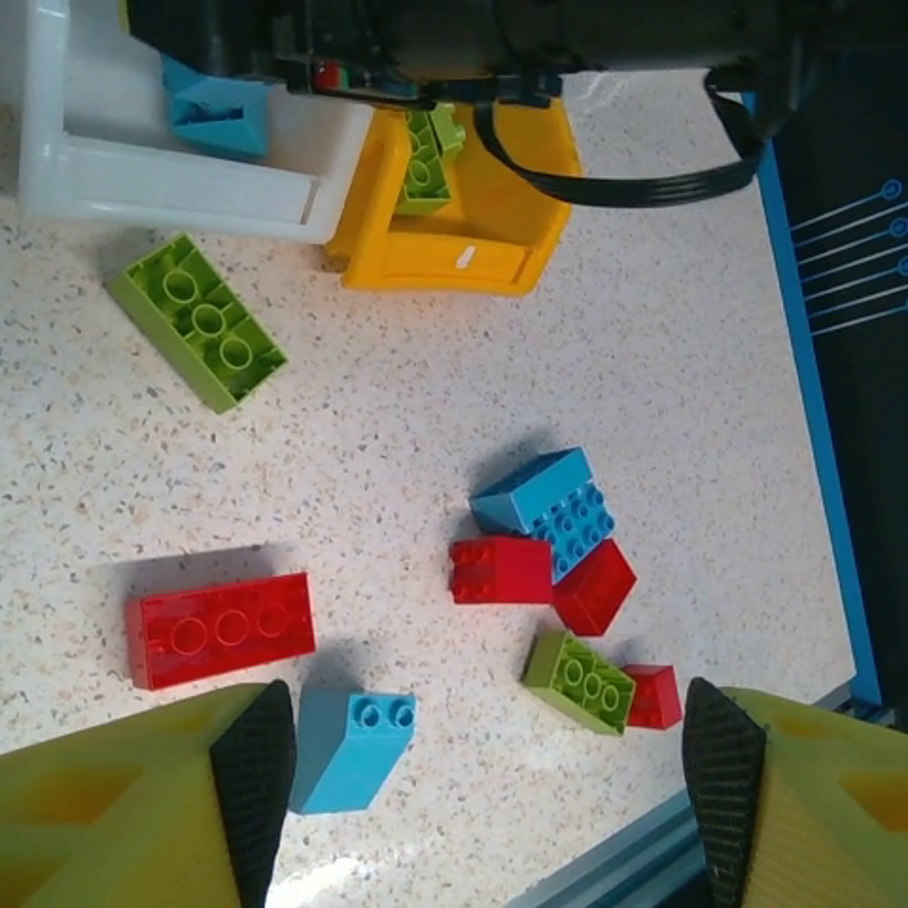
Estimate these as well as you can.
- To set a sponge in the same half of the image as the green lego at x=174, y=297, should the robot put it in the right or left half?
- Left
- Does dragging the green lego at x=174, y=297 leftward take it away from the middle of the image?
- Yes
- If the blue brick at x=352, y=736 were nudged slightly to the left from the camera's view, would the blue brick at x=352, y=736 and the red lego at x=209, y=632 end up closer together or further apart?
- Closer together
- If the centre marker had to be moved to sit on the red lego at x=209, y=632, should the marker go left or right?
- Left
